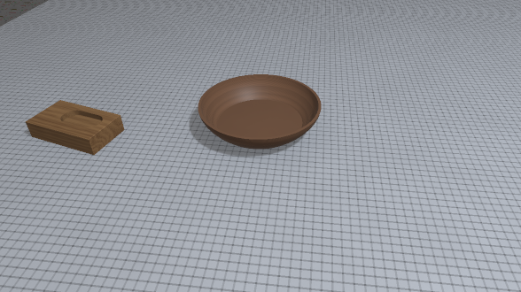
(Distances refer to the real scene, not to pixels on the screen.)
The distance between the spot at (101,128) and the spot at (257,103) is 18.3 cm.
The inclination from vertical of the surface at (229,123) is 90°.
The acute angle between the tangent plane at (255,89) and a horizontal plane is 51°.
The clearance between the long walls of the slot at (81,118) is 2.5 cm.
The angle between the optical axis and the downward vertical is 52°.
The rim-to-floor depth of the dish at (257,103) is 2.5 cm.
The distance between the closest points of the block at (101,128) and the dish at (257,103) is 8.9 cm.
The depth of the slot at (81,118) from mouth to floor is 0.6 cm.
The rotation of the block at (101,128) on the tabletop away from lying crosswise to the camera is 23°.
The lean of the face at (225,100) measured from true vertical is 42°.
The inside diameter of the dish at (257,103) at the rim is 13.3 cm.
